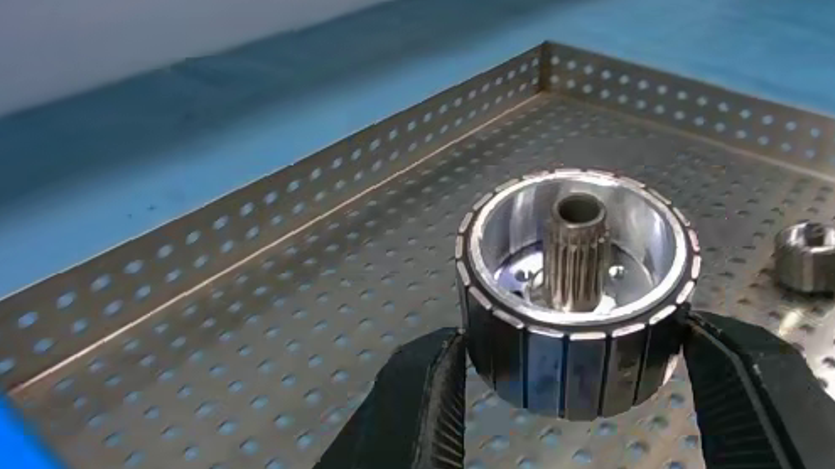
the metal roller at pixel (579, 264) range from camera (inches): 4
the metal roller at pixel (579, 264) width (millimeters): 33
